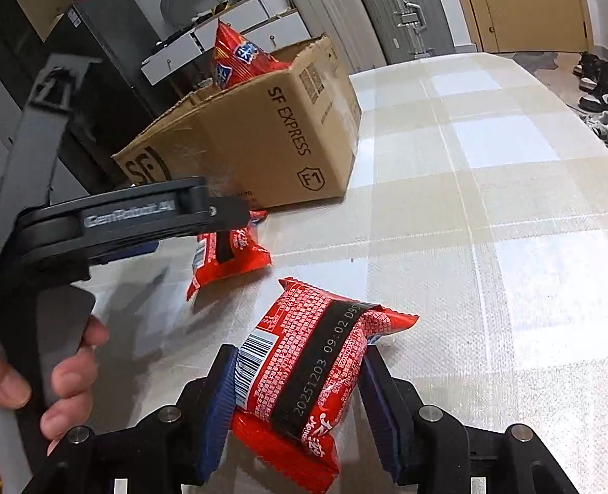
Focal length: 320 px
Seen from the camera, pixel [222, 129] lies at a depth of 0.23 m.
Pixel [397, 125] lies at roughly 0.31 m from the camera.
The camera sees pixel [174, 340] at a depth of 0.23 m.
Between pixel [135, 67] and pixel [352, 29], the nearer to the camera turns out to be pixel [352, 29].
